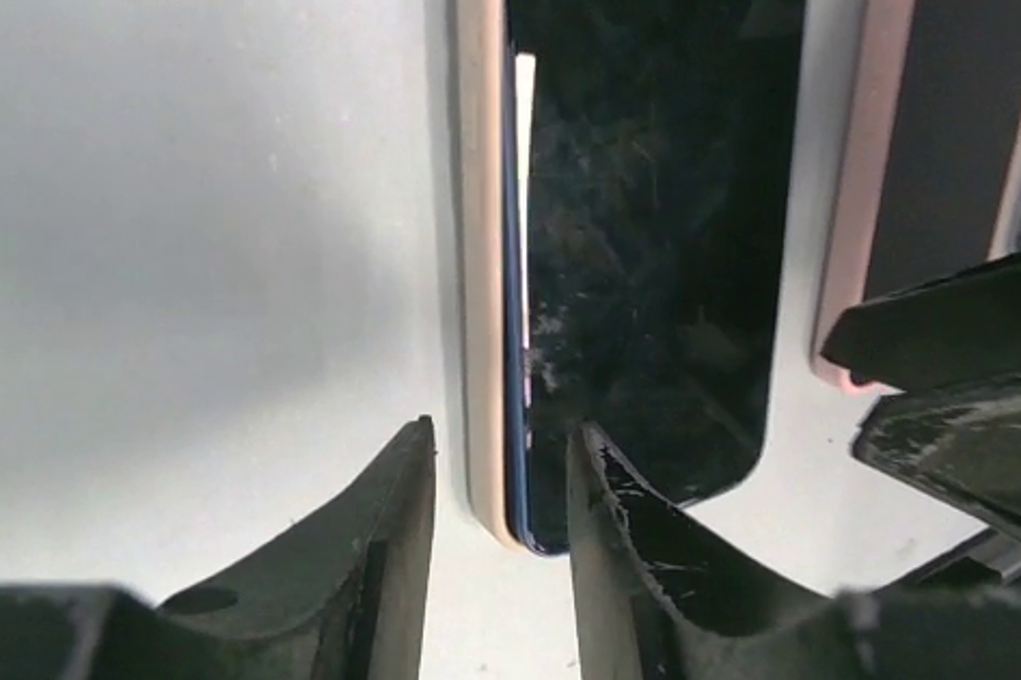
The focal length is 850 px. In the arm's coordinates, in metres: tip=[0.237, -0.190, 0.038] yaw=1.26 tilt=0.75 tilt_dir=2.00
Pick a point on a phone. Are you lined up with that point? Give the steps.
Phone: pixel (652, 141)
Spot straight below the gripper: (411, 377)
Error right in the image ≈ 0.052 m
Error up in the image ≈ 0.044 m
Image right, in the arm's axes = (cos(yaw), sin(yaw)) = (cos(1.26), sin(1.26)) = (0.306, 0.952)
Image up, in the arm's axes = (-sin(yaw), cos(yaw)) = (-0.952, 0.306)
Move = error right × image right + error up × image up = 0.052 × (0.306, 0.952) + 0.044 × (-0.952, 0.306) = (-0.026, 0.063) m
New position = tip + move = (0.237, -0.190) + (-0.026, 0.063) = (0.211, -0.127) m
Length of the move = √((-0.026)² + 0.063²) = 0.068 m
Lined up (within 0.02 m)? 0.068 ≥ 0.02, so no
